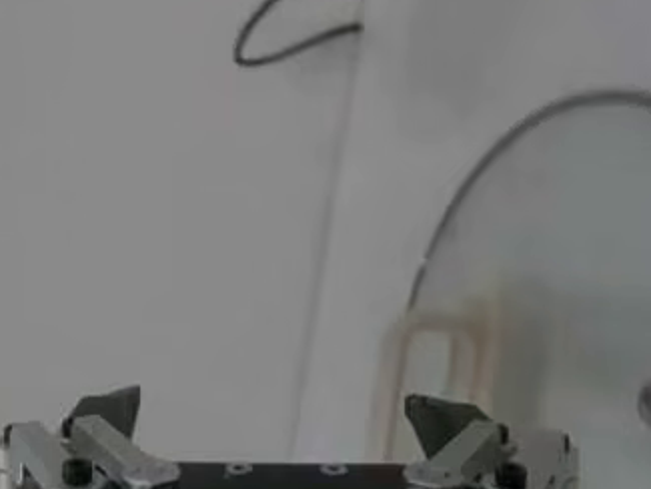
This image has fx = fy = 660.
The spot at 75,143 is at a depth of 57.8 centimetres.
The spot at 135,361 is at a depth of 57.7 centimetres.
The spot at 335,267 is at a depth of 61.0 centimetres.
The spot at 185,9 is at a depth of 62.8 centimetres.
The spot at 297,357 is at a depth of 62.3 centimetres.
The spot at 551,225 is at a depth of 34.5 centimetres.
